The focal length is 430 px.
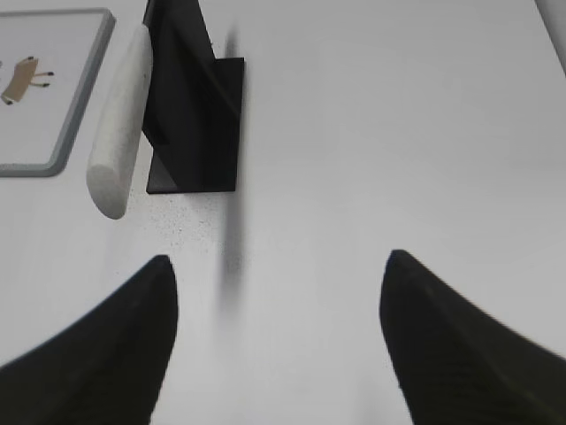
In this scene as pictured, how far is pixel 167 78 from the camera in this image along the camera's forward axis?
0.300 metres

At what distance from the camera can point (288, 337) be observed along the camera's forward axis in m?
0.316

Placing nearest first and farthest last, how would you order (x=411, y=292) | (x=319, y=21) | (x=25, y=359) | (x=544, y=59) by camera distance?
(x=25, y=359) < (x=411, y=292) < (x=544, y=59) < (x=319, y=21)

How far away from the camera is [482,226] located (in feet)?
1.129

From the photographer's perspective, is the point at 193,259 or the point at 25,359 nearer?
the point at 25,359

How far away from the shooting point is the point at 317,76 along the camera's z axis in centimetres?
43.3

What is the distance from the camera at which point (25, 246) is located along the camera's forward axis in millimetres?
369

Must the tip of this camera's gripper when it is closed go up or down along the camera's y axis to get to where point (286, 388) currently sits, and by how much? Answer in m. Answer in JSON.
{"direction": "down", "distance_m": 0.107}

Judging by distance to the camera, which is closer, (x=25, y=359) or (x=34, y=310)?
(x=25, y=359)

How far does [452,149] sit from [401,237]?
0.097 m

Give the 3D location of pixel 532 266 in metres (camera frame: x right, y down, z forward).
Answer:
(0.185, 0.053, 0.326)

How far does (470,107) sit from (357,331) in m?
0.229

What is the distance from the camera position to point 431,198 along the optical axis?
35.9 cm

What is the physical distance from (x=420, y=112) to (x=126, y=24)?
1.115 ft

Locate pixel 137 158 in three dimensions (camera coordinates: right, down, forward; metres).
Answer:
(-0.137, -0.035, 0.405)

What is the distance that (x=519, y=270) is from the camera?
0.326 m

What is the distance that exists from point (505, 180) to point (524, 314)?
0.110m

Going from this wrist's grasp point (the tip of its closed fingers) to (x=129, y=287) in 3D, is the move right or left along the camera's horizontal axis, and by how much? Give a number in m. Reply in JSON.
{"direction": "left", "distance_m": 0.034}

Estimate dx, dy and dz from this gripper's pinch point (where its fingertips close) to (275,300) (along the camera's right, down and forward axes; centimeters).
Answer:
(-0.6, 5.4, 20.9)

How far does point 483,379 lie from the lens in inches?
2.61

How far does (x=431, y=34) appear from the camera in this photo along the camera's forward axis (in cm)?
44.6

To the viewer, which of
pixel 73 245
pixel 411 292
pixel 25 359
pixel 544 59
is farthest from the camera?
pixel 544 59

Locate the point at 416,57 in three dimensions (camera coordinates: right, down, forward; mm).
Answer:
(130, -137, 433)

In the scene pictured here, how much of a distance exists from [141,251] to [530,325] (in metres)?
0.298

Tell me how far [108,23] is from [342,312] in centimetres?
40.8

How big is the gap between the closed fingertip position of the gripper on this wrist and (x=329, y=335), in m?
0.210

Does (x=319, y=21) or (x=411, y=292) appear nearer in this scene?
(x=411, y=292)
